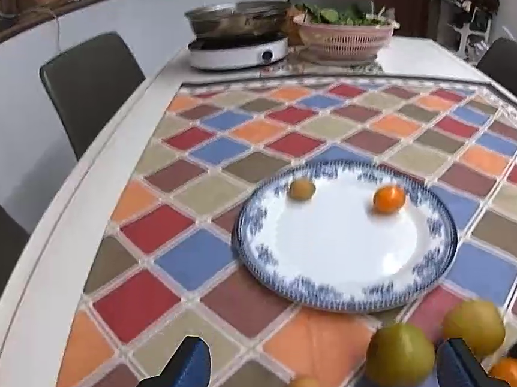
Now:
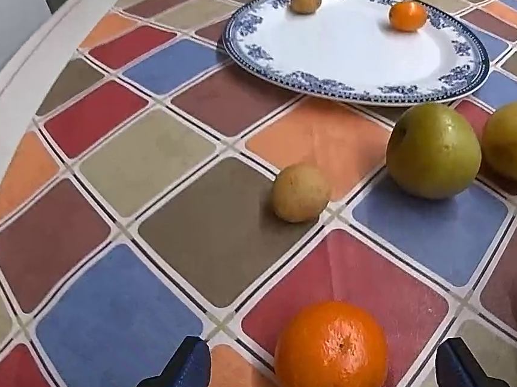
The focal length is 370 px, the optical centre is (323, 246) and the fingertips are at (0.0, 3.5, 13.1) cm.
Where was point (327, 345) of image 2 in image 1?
out of view
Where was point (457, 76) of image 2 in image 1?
[428, 265]
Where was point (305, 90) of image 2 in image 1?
[305, 302]
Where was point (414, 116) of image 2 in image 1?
[382, 339]
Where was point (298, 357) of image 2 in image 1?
out of view
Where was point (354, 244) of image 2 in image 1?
out of view
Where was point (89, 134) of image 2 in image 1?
[135, 322]
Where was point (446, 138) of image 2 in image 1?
[406, 351]
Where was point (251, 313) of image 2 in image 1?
out of view
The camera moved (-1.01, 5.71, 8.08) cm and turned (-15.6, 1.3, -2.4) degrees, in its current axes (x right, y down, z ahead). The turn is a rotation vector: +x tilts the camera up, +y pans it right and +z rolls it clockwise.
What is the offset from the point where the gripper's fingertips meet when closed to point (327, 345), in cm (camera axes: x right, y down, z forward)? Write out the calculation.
Same point in image 1: out of view, so can't triangulate
Estimated depth ≈ 11.4 cm
Right of the camera = (x − centre x) × depth ÷ focal length = (327 − 323) × 11.4 ÷ 370 = 0.1 cm
Down from the camera = (y − centre y) × depth ÷ focal length = (345 − 246) × 11.4 ÷ 370 = 3.1 cm
Offset = (right, down, depth) − fingertips = (0.1, 3.1, 11.4) − (0.0, 3.5, 13.1) = (0.1, -0.4, -1.7) cm
Is that point where the fingertips would close? yes
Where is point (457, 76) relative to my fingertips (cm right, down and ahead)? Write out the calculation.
Same point in image 1: (428, 265)
Lens distortion: too large to triangulate
Estimated depth ≈ 23.9 cm
Right of the camera ≈ 9.9 cm
Down from the camera ≈ -12.5 cm
Offset = (right, down, depth) − fingertips = (9.9, -12.5, 23.9) − (0.0, 3.5, 13.1) = (9.9, -16.0, 10.8) cm
Is that point where the fingertips would close? no
